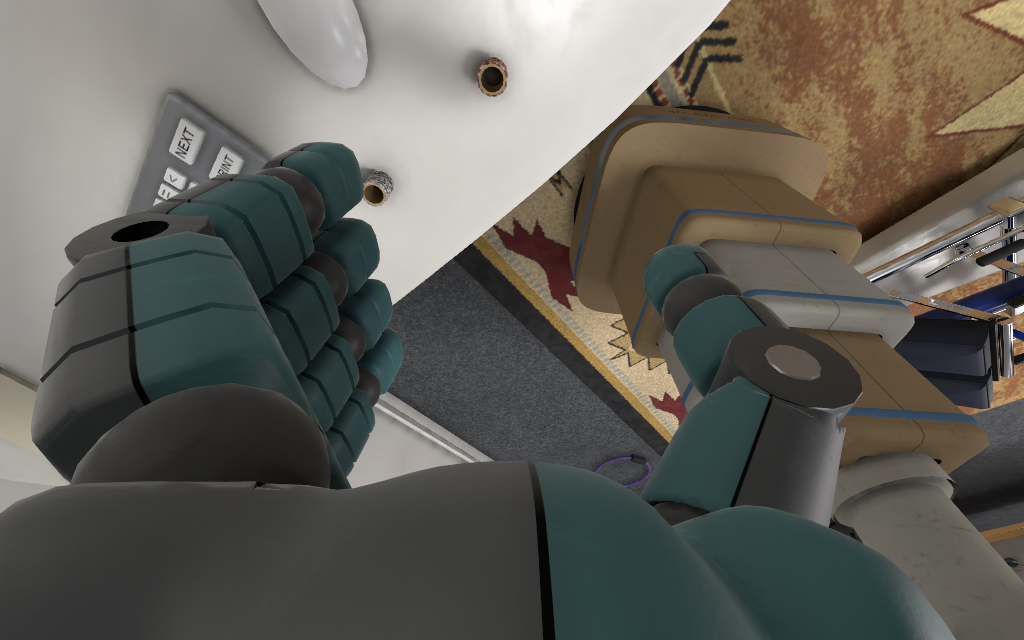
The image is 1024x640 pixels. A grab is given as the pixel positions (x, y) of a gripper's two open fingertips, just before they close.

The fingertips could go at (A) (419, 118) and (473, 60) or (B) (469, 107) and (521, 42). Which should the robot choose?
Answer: B

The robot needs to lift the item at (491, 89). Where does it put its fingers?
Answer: [[464, 67], [520, 81]]

